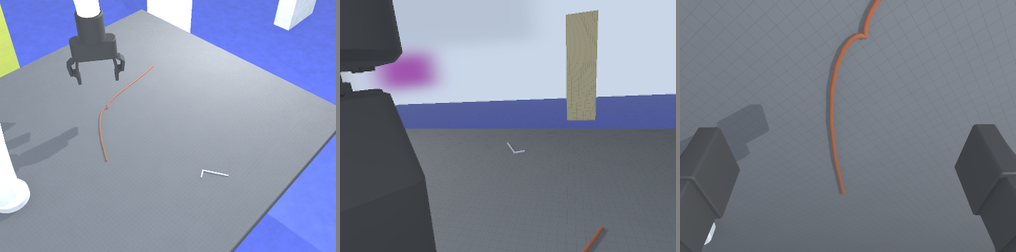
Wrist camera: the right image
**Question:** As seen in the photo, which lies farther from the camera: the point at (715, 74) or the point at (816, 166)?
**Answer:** The point at (816, 166)

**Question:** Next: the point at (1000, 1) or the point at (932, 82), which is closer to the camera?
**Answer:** The point at (1000, 1)

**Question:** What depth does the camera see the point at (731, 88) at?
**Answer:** 217 millimetres

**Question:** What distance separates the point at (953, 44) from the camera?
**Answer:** 194 millimetres

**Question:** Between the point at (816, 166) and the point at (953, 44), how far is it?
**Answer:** 188 millimetres

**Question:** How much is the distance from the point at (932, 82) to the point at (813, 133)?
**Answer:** 123 millimetres

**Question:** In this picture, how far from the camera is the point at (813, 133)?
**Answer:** 256 millimetres

